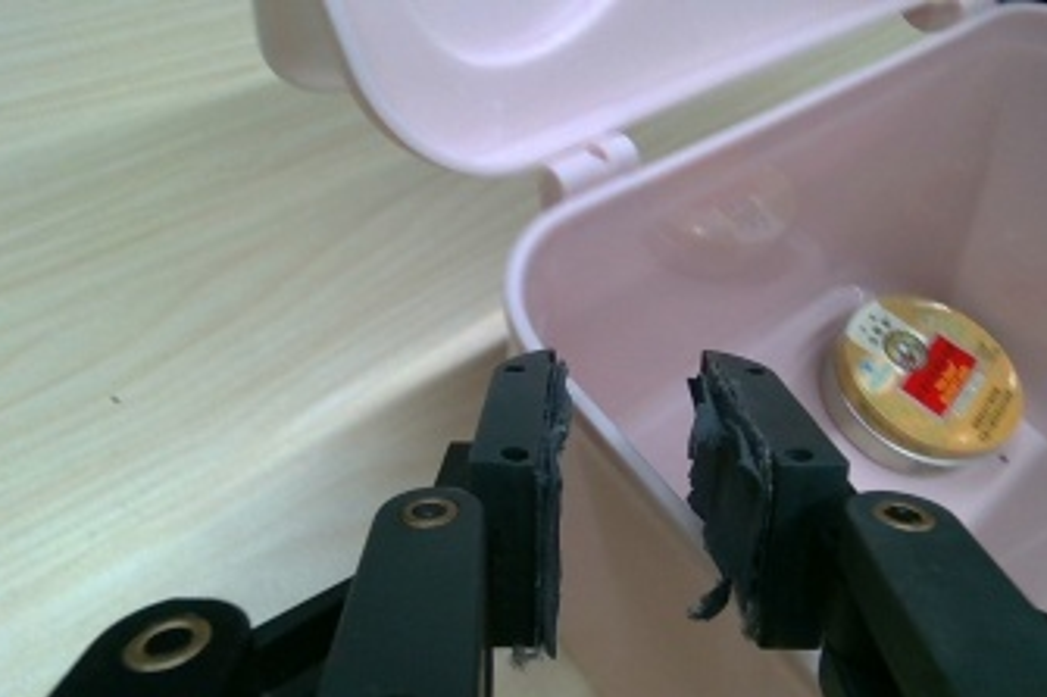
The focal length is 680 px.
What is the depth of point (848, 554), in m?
0.069
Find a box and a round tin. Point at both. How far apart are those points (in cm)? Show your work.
Box: at (998, 179), depth ≈ 24.0 cm
Round tin: at (920, 379), depth ≈ 24.8 cm
Offset in the image plane ≈ 7.5 cm
Depth offset = 24.8 - 24.0 = 0.8 cm
Straight-line distance = sqrt(offset in the image plane^2 + depth offset^2) = sqrt(7.5^2 + 0.8^2) = 7.5 cm
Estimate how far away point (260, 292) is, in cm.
26.1
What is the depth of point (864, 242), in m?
0.272
